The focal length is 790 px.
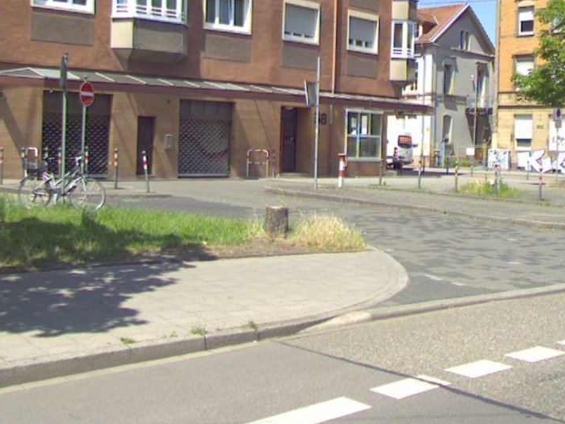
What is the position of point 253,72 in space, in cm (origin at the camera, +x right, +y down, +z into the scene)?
(-110, -518, 3026)

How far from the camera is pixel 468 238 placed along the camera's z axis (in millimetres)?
13307

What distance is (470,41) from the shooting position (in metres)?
56.7

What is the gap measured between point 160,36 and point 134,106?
251 centimetres

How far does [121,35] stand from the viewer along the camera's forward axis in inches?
1042

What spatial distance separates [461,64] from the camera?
184 ft

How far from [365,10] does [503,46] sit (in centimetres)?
1843

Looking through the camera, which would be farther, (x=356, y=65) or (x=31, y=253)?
(x=356, y=65)

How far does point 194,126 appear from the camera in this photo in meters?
32.1

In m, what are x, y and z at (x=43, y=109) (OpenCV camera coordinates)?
(-7.86, -3.26, 25.87)

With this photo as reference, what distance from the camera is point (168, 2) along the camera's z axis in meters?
27.7

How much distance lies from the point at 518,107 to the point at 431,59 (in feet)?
23.8

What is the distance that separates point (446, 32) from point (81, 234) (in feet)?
157

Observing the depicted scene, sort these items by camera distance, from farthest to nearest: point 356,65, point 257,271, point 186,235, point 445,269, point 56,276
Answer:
point 356,65, point 186,235, point 445,269, point 257,271, point 56,276

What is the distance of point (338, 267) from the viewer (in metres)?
9.70

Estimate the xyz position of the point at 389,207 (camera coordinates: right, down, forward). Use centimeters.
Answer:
(250, -11, 1830)

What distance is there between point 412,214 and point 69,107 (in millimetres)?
14099

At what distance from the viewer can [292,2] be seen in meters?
31.5

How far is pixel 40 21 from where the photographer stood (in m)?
25.0

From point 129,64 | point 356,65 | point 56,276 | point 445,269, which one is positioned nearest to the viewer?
point 56,276

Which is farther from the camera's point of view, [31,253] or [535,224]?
[535,224]

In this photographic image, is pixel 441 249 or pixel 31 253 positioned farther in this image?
pixel 441 249

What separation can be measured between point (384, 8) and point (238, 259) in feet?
92.3
